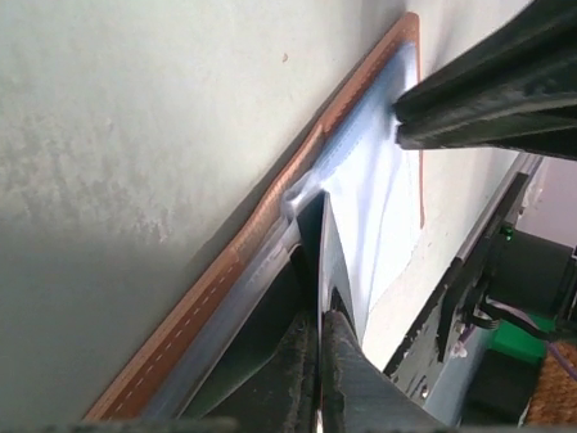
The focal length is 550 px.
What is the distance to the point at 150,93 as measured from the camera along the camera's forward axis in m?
0.095

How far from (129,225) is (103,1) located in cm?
3.7

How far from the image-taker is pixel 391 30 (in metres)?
0.165

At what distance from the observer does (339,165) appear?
0.152 m

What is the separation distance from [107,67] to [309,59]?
0.059 meters

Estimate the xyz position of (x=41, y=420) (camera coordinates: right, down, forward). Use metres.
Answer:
(-0.042, 0.035, 0.095)

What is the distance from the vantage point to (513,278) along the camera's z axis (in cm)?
42.3

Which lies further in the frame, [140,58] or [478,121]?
[478,121]

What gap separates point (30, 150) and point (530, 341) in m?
0.824

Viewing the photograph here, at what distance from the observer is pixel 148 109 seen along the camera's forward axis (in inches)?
3.76

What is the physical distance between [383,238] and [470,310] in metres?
0.243

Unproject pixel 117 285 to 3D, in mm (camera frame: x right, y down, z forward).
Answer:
(-31, 13, 102)

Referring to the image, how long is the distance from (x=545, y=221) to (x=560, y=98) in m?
0.689

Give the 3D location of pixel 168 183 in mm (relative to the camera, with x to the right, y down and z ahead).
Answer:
(-22, -6, 105)

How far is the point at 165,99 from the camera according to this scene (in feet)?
0.322

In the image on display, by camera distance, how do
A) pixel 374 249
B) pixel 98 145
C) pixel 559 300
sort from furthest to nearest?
pixel 559 300 > pixel 374 249 > pixel 98 145

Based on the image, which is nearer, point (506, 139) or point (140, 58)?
point (140, 58)

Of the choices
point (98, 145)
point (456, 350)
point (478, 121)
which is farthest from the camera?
point (456, 350)

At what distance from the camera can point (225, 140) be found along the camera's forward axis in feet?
0.381

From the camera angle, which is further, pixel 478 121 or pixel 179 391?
pixel 478 121

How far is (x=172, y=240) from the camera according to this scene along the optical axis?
111mm

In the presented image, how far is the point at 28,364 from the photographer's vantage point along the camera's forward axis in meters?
0.090
